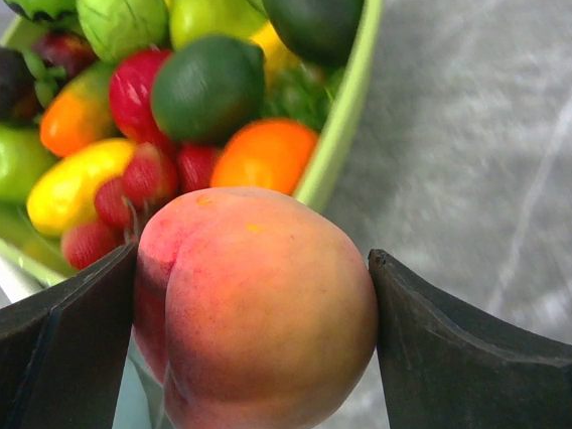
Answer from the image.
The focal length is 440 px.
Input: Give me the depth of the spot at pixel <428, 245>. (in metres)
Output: about 0.279m
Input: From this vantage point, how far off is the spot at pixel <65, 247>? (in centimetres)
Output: about 29.0cm
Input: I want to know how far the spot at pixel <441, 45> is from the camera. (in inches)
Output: about 12.5in
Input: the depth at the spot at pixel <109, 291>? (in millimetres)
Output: about 113mm
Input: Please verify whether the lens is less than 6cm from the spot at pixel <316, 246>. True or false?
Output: false
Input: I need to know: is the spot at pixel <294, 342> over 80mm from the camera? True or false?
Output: true
